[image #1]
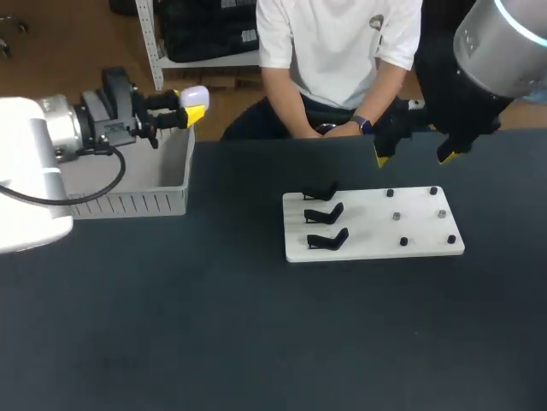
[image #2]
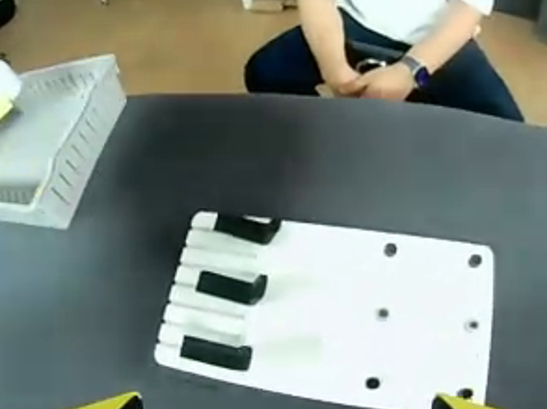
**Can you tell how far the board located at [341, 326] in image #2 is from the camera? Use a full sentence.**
Measured from the camera, the board located at [341, 326] in image #2 is 336 millimeters away.

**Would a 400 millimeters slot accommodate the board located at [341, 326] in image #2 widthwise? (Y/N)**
Y

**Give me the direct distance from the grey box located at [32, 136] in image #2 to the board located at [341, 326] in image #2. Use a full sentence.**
Measured point to point, the grey box located at [32, 136] in image #2 and the board located at [341, 326] in image #2 are 575 millimeters apart.

